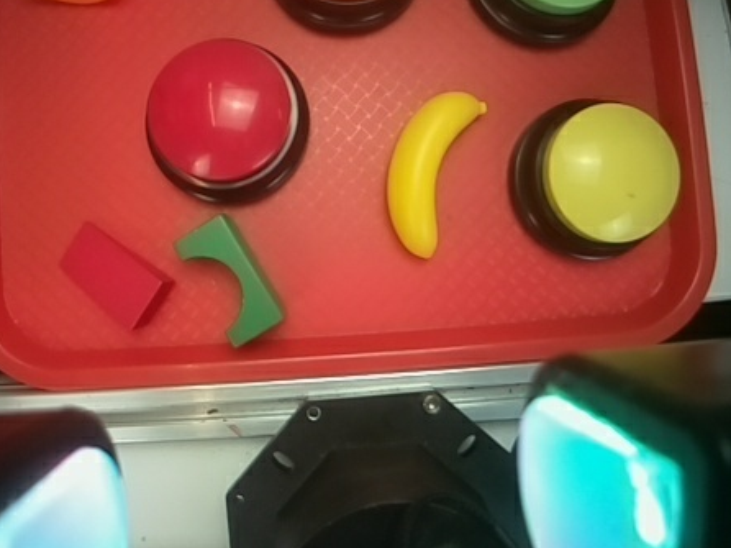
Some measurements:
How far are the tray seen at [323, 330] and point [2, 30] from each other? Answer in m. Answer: 0.254 m.
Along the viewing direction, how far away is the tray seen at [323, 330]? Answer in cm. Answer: 29.5 cm.
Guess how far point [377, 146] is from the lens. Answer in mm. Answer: 296 mm.
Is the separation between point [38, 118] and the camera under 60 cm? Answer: Yes.
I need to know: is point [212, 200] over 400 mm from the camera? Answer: No.
